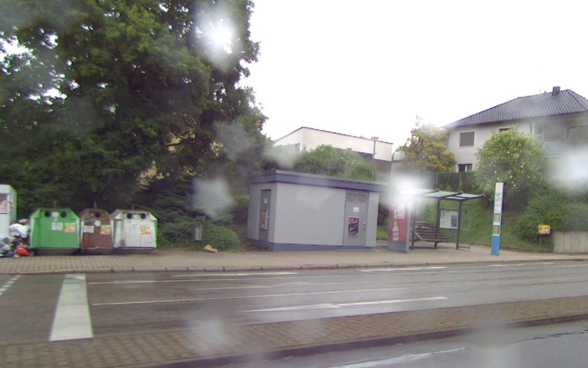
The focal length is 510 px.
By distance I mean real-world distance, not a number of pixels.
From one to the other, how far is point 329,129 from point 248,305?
68.8 meters

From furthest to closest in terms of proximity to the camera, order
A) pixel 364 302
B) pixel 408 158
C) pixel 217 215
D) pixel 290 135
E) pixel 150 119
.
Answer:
pixel 290 135
pixel 408 158
pixel 217 215
pixel 150 119
pixel 364 302

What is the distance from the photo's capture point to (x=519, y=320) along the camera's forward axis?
7.36 meters

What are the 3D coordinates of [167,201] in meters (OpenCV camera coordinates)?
(-5.64, 0.77, 23.25)

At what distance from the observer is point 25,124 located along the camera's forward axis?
83.3 feet

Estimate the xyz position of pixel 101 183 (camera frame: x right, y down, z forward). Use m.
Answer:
(-7.42, -0.01, 20.34)

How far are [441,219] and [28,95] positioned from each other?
19244mm

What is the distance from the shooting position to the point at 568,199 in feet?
90.9

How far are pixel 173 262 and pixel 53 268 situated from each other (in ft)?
11.3

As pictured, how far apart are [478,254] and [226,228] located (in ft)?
37.6

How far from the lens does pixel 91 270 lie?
14947 mm

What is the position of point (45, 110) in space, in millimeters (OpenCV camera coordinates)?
(-10297, -2871, 22215)

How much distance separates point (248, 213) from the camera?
83.0 ft

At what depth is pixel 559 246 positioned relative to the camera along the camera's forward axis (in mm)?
27301

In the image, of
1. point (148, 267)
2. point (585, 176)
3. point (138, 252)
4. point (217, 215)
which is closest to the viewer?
point (148, 267)

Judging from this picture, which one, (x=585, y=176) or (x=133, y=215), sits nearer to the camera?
(x=133, y=215)

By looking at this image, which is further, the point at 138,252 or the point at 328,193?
the point at 328,193

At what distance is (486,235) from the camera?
97.2 ft

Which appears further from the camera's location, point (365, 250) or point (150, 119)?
point (365, 250)

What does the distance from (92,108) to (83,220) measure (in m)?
5.21

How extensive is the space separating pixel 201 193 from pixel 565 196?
64.7 feet

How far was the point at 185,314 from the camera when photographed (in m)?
8.09

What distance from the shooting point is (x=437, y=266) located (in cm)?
1816
